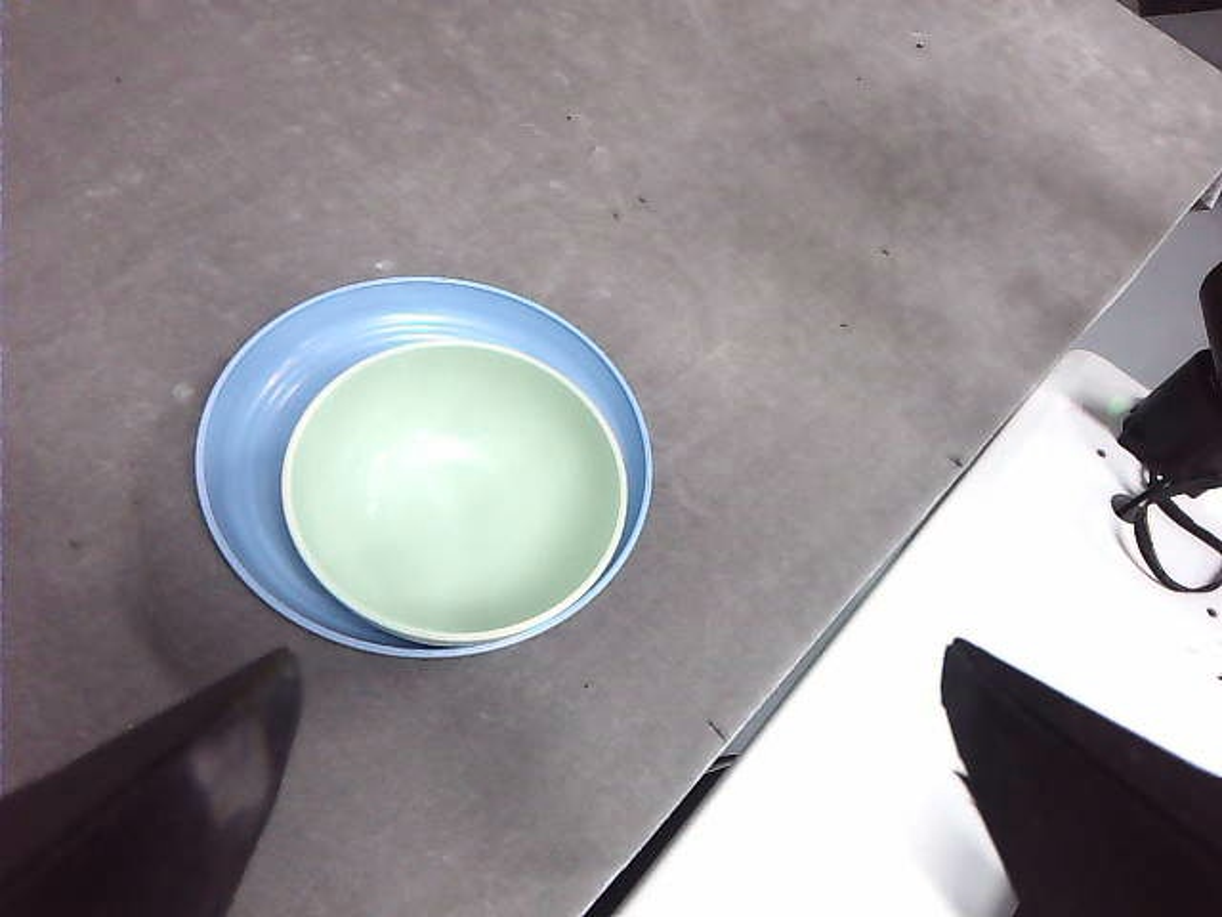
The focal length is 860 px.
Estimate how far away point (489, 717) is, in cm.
36.2
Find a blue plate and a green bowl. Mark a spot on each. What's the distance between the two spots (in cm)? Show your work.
Blue plate: at (302, 348), depth ≈ 41.9 cm
Green bowl: at (455, 482), depth ≈ 41.1 cm
Difference in the image plane ≈ 9.9 cm
Depth difference = 41.9 - 41.1 = 0.8 cm
Total distance = √(difference in the image plane² + depth difference²) = √(9.9² + 0.8²) = 9.9 cm
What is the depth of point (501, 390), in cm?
41.9
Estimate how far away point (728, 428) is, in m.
0.468
